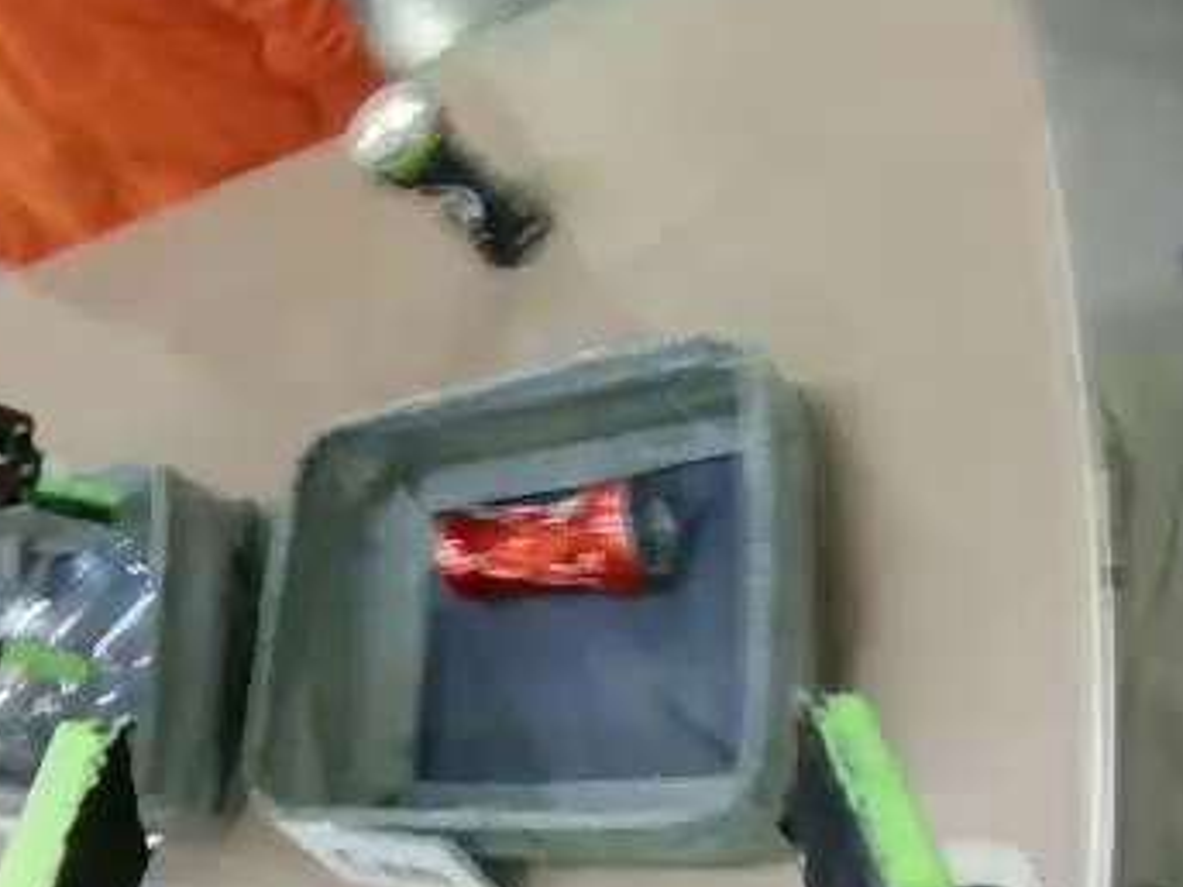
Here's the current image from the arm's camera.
1. To place a cup beside the dark can at <407, 146> on the side away from the crushed red can at <603, 534>, should it go right or left of the dark can at <407, 146> in the image?
left
2. To keep a tool well away from the dark can at <407, 146>, on which side of the crushed red can at <603, 534> should it wait, left or right in the image?
right
